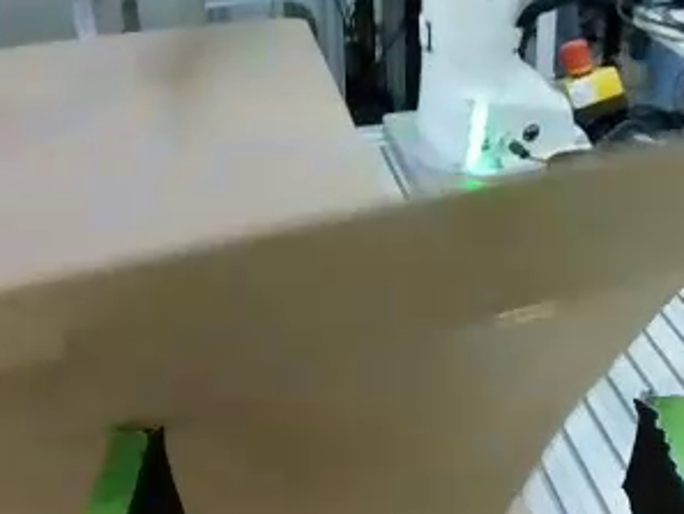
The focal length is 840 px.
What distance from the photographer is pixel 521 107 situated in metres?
0.93

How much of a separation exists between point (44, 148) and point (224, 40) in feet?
1.11

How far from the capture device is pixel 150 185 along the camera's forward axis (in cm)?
67.6

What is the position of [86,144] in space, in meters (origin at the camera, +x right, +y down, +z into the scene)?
(-0.238, -0.103, 0.747)

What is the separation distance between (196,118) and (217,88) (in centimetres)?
7.8

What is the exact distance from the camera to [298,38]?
1.01 metres

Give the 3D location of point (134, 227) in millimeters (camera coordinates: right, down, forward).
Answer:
(-157, -22, 619)

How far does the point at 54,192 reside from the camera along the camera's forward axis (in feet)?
2.19

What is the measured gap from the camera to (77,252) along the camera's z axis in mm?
585

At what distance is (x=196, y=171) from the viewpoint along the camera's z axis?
2.290ft

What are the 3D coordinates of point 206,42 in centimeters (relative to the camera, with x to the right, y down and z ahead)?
(-16.9, -26.4, 100.3)

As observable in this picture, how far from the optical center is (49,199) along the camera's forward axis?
65.6 cm

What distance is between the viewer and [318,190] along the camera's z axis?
66.7cm

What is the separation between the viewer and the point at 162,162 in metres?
0.71
